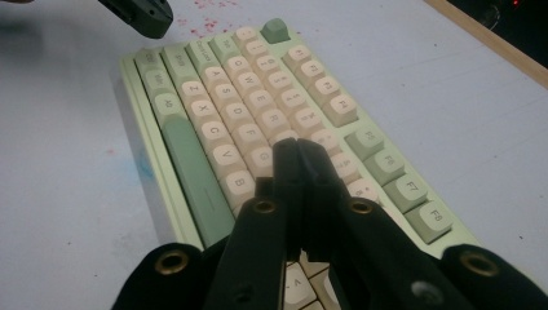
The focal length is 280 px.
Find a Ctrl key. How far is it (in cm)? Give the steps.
Location: (428, 217)
Opposite edges: (421, 205), (441, 235)
Size in pixels = sqrt((441 - 421)^2 + (235 - 205)^2) = 36 px
Physical size ≈ 1.8 cm
Depth = focal length * physical size / size in pixels = 280 * 1.8 / 36 = 14.0 cm
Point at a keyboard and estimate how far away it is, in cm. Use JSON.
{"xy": [234, 91], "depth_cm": 18.8}
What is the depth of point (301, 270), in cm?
12.7
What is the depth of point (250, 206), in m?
0.073
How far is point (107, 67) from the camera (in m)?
0.224
